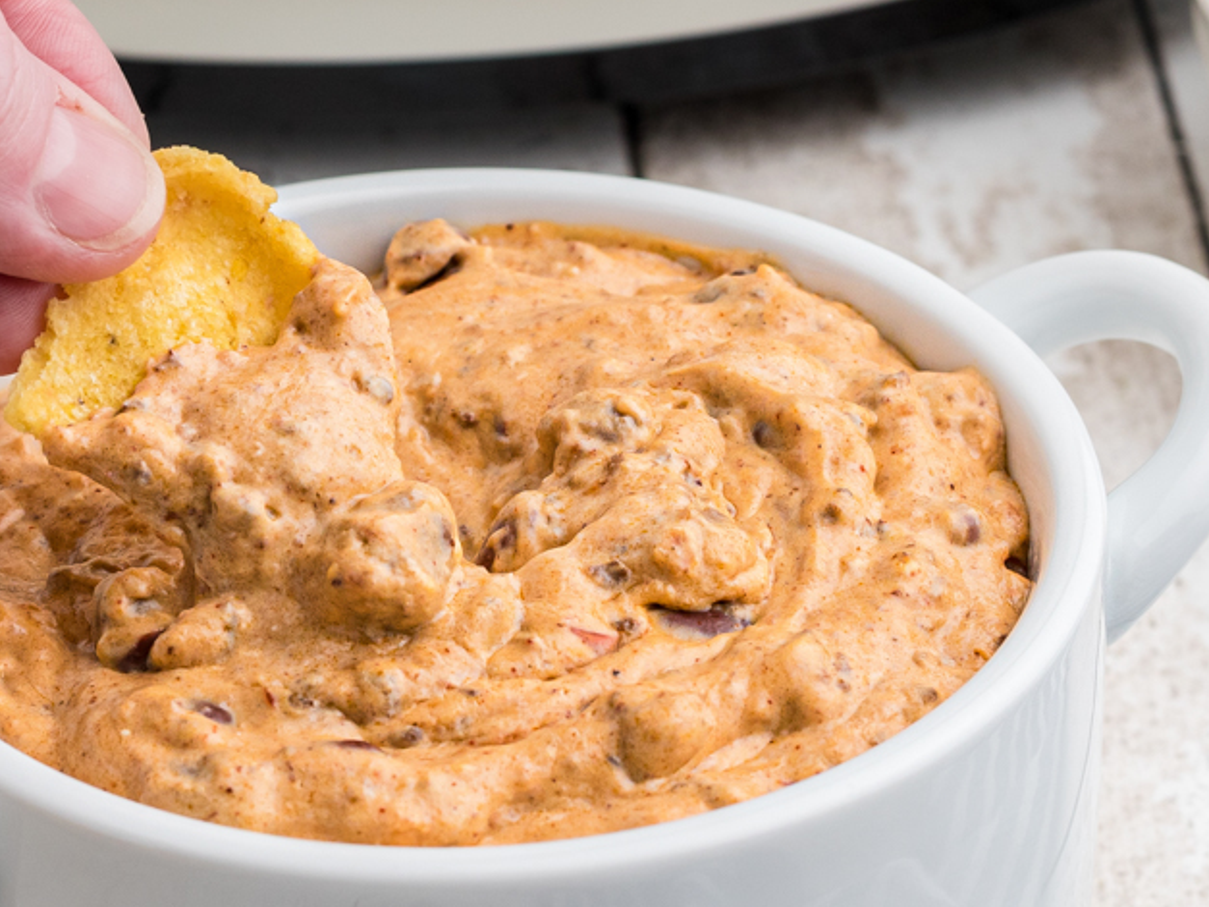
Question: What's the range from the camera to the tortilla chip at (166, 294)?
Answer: Approx. 0.359 m

